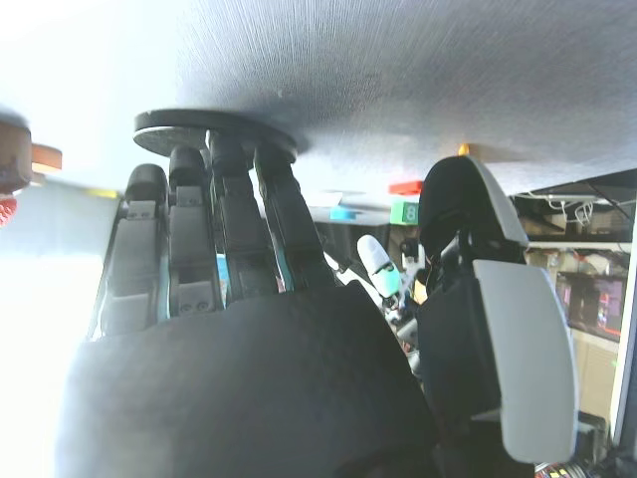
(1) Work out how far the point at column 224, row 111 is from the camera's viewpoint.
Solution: 144 mm
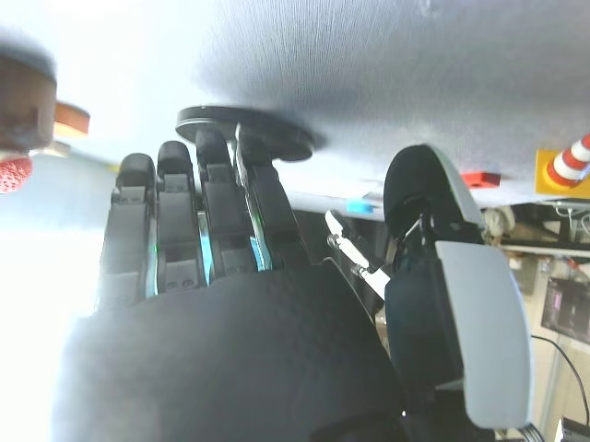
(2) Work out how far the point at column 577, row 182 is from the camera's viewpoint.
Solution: 134 mm
